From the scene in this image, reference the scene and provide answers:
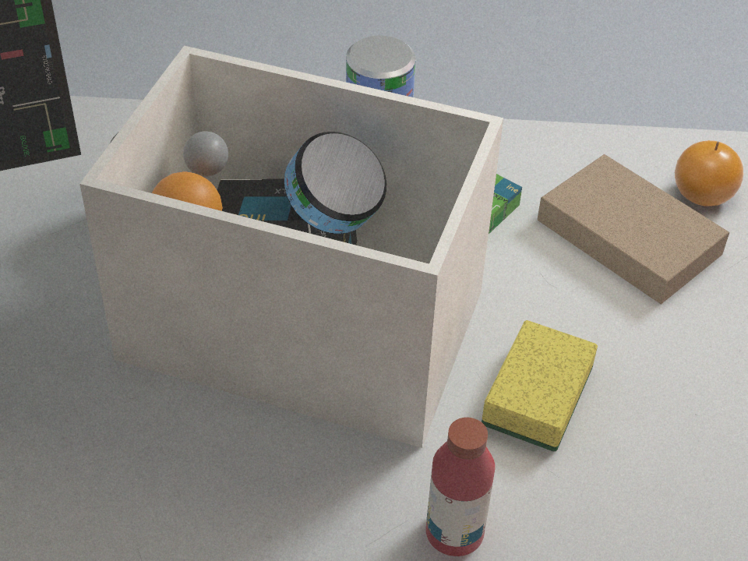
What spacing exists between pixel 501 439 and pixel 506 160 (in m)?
0.382

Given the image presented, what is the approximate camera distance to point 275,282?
39.05 inches

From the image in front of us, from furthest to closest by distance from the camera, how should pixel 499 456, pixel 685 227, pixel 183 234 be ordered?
pixel 685 227 > pixel 499 456 > pixel 183 234

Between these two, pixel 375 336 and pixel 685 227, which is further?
pixel 685 227

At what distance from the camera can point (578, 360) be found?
1.115 metres

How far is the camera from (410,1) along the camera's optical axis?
9.236 feet

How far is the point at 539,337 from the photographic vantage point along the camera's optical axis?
113.2cm

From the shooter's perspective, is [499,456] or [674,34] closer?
[499,456]

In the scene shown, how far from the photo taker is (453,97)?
2.572m

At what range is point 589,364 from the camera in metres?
1.114

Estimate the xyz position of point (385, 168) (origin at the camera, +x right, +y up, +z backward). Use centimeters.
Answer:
(1.0, 10.3, -112.9)

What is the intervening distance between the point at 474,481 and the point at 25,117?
1.684 feet

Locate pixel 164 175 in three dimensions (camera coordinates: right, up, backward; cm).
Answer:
(-19.2, 9.6, -112.3)

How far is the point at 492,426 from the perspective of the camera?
109.6 cm

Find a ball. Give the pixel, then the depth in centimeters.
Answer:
[206,153], 106.9 centimeters

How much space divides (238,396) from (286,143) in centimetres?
24.0

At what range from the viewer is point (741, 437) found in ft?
3.612

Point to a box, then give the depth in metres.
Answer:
(633,227), 1.237 metres

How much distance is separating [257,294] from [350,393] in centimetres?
12.6
